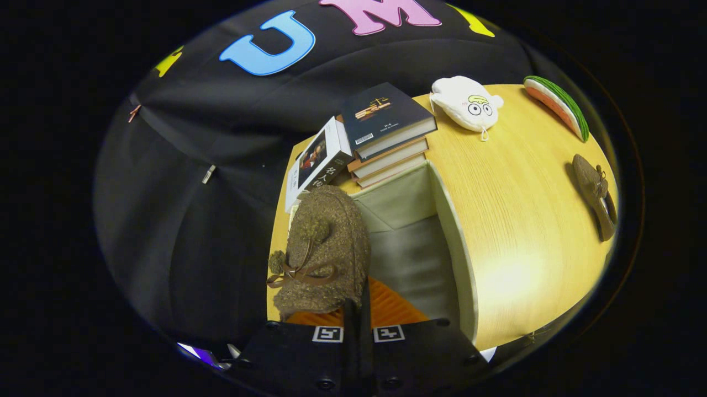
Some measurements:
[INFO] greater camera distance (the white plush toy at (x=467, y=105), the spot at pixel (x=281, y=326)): the white plush toy at (x=467, y=105)
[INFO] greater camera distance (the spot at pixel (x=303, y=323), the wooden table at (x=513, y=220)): the wooden table at (x=513, y=220)
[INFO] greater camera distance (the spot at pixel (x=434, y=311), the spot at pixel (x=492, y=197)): the spot at pixel (x=492, y=197)
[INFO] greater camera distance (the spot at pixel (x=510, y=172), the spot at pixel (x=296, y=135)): the spot at pixel (x=296, y=135)
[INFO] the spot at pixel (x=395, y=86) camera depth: 0.537 metres
